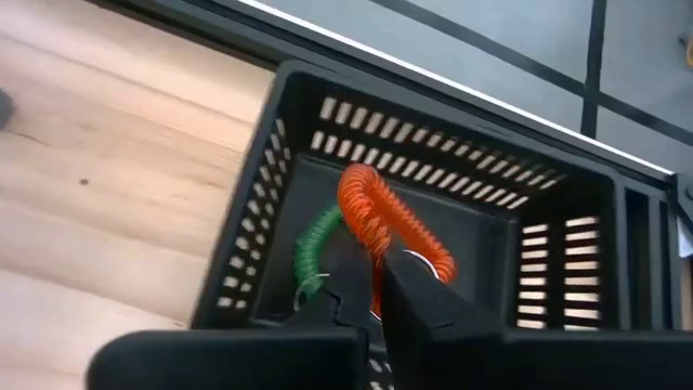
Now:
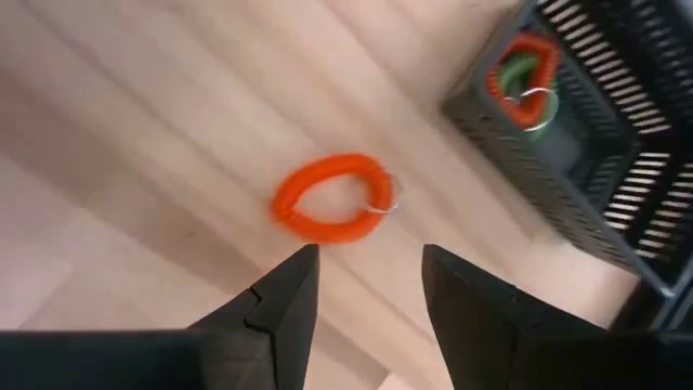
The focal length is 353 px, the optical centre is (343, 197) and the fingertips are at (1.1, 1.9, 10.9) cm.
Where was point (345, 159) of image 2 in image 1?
out of view
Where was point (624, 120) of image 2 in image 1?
[485, 205]
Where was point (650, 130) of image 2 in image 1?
[514, 204]
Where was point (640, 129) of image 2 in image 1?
[506, 206]
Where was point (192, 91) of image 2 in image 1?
out of view
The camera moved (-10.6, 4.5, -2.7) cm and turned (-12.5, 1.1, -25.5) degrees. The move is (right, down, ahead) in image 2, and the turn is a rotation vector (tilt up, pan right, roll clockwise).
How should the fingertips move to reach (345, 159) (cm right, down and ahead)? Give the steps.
Same point in image 1: out of view, so can't triangulate
Estimated depth: about 17.1 cm
Right of the camera = (x - centre x) * depth / focal length = (345 - 343) * 17.1 / 353 = 0.1 cm
Down from the camera = (y - centre y) * depth / focal length = (159 - 197) * 17.1 / 353 = -1.8 cm
Offset = (right, down, depth) - fingertips = (0.1, -1.8, 17.1) - (1.1, 1.9, 10.9) = (-1.0, -3.7, 6.2) cm
Between the fingers? no
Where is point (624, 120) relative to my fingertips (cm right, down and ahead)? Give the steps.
Same point in image 1: (485, 205)
Lens distortion: small
With the camera's turn undone = (485, 205) rotated by (12.5, -1.1, 25.5) degrees = (477, 189)
Shift in x = 477 - 624 = -147 px
Pixels from centre = 477 - 343 = 134 px
Depth = (focal length * move right - pixels from centre * move ahead) / shift = (353 * (-10.6) - 134 * (-2.7)) / (-147) = (-3741.8 - (-361.8)) / (-147) = -3380 / (-147) = 23.0 cm
Right of the camera: about 18.5 cm
Down from the camera: about -5.0 cm
Offset = (right, down, depth) - fingertips = (18.5, -5.0, 23.0) - (1.1, 1.9, 10.9) = (17.4, -6.9, 12.1) cm
Between the fingers? no
